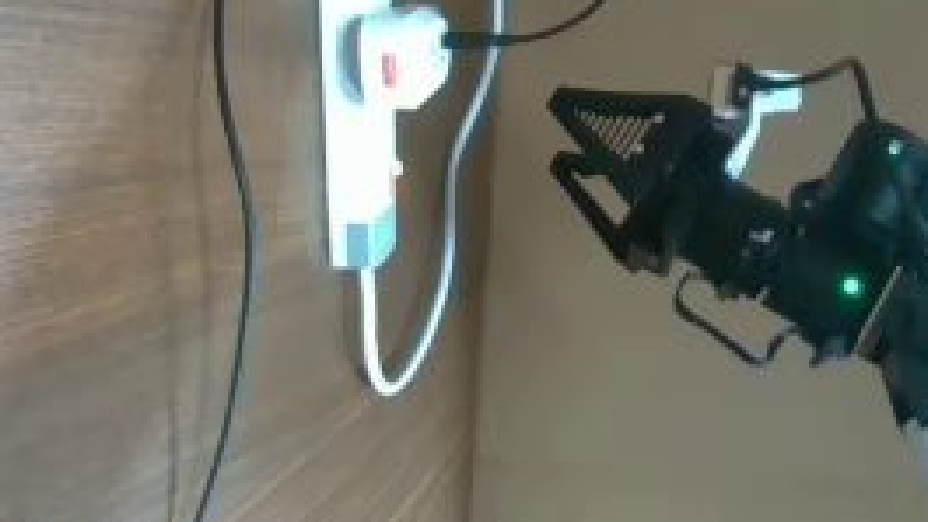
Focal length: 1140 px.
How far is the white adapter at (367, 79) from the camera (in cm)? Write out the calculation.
Real size: about 6.2 cm
Edge pixels: (324, 81), (443, 77)
Size in pixels = sqrt((443 - 324)^2 + (81 - 77)^2) = 119 px
Distance = focal length * real size / size in pixels = 1140 * 6.2 / 119 = 59.4 cm
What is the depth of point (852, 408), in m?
1.014
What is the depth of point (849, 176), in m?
0.635
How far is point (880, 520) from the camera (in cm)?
102.6
